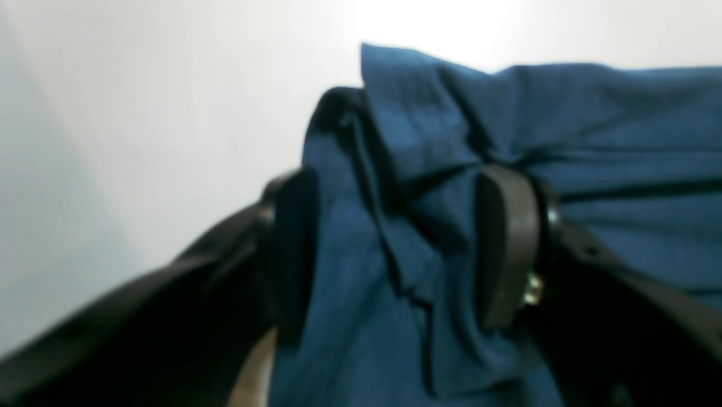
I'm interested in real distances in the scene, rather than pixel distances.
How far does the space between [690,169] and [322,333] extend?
0.113 meters

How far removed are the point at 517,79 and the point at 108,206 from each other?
0.424 feet

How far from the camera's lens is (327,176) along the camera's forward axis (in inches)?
4.42

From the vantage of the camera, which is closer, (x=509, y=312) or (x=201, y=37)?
(x=509, y=312)

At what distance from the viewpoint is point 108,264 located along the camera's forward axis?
5.03 inches

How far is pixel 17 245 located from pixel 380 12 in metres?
0.136

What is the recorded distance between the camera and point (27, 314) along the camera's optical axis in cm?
13.1

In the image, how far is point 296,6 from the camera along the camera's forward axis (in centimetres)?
12.0

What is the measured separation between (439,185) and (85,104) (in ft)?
0.367

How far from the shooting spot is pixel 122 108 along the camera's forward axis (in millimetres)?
125

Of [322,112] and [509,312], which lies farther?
[322,112]

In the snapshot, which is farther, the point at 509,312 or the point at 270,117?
the point at 270,117

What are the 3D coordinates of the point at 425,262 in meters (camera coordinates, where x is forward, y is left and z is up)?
(0.106, -0.019, -0.017)

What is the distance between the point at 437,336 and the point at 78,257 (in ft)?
0.378

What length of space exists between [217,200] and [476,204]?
0.079m

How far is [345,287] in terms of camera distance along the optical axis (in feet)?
0.352

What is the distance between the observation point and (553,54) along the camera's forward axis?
11.3cm

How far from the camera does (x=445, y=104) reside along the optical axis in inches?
4.07

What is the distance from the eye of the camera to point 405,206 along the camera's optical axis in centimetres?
10.7

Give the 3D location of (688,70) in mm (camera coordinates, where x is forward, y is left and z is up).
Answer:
(99, -93, 38)

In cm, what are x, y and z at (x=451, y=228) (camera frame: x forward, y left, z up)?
(9.9, -2.4, -0.7)
